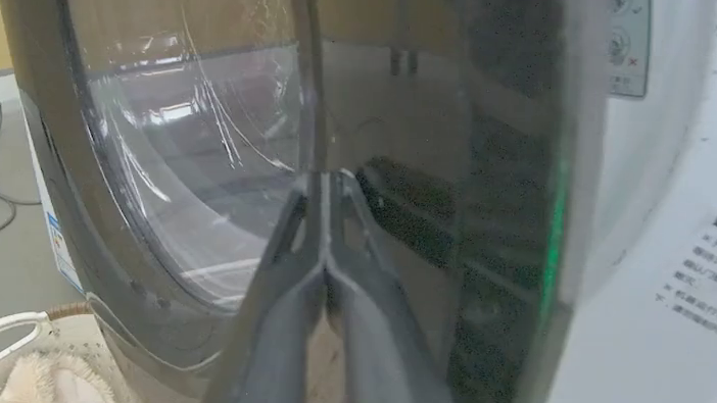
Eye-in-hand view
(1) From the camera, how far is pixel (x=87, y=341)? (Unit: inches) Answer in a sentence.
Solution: Seen from the camera, pixel (x=87, y=341) lies at a depth of 20 in.
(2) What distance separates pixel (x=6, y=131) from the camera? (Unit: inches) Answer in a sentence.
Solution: Pixel (x=6, y=131) lies at roughly 37 in from the camera.
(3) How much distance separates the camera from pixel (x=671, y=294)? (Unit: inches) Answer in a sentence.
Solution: From where the picture was taken, pixel (x=671, y=294) is about 8 in away.
